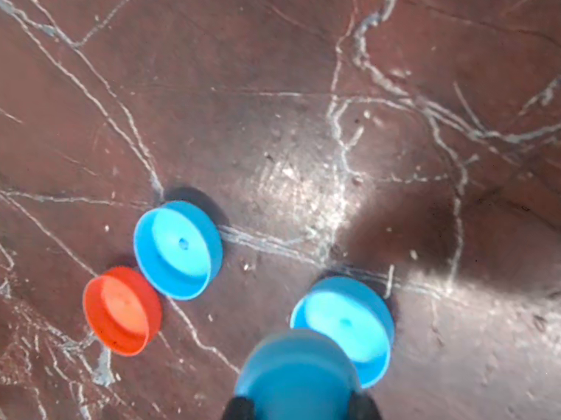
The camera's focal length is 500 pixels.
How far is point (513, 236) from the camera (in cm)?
11.1
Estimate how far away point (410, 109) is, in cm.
11.3
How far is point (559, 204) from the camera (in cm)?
10.6
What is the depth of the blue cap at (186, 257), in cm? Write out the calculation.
Actual size: about 2.7 cm
Edges: (147, 212), (208, 283)
Size in the image = sqrt((208 - 147)^2 + (283 - 212)^2) = 94 px
Depth = focal length * actual size / size in the image = 500 * 2.7 / 94 = 14.4 cm
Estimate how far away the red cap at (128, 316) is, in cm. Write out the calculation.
Actual size: about 2.7 cm
Edges: (98, 276), (148, 342)
Size in the image = sqrt((148 - 98)^2 + (342 - 276)^2) = 83 px
Depth = focal length * actual size / size in the image = 500 * 2.7 / 83 = 16.3 cm
